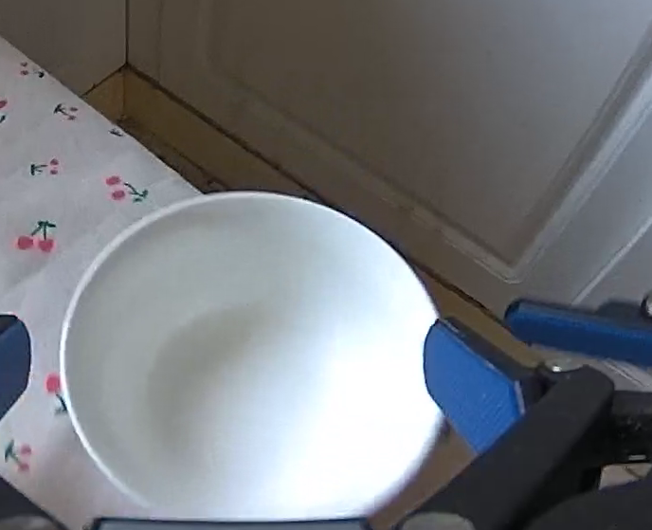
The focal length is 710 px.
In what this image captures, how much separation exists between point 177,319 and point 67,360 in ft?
0.18

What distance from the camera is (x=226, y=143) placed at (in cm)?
89.1

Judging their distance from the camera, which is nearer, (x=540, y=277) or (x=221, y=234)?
(x=221, y=234)

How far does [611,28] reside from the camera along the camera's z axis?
0.51 m

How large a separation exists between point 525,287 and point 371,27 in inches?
13.03

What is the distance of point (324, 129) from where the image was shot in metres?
0.79

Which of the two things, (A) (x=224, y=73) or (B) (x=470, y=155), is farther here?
(A) (x=224, y=73)

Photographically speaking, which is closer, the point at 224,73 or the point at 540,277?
the point at 540,277

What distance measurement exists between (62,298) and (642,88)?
0.48 m

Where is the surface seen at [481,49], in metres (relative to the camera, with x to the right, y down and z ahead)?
(0.141, -0.185, 0.595)

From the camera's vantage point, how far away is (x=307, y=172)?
85.3cm

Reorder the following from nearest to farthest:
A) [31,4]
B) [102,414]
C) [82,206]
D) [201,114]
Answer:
[102,414]
[82,206]
[31,4]
[201,114]

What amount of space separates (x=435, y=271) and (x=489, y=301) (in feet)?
0.24

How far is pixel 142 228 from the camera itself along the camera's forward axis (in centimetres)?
21.2

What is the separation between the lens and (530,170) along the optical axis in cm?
65.8

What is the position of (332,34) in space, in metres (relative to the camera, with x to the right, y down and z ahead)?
(0.009, -0.229, 0.683)

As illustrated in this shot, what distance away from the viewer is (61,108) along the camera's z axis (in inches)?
11.62

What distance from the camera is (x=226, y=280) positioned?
238 millimetres

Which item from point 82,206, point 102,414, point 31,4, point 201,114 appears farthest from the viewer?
point 201,114

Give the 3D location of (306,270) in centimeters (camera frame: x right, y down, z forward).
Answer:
(-0.6, 0.2, 23.7)

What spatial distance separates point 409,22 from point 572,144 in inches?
7.34

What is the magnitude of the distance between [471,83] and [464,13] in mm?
71

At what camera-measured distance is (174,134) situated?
936 millimetres
